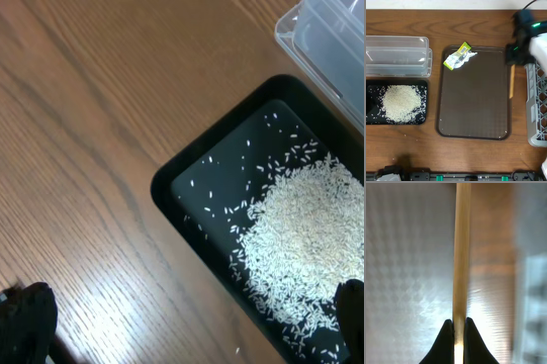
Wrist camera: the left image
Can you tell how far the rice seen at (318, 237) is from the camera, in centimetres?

33.2 cm.

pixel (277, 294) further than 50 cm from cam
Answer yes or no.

No.

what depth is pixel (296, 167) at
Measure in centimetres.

34.3 cm.

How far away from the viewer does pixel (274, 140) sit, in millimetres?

349 mm.

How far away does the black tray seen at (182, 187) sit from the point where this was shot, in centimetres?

34.8 cm.

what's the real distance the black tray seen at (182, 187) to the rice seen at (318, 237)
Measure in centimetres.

14.9 cm.

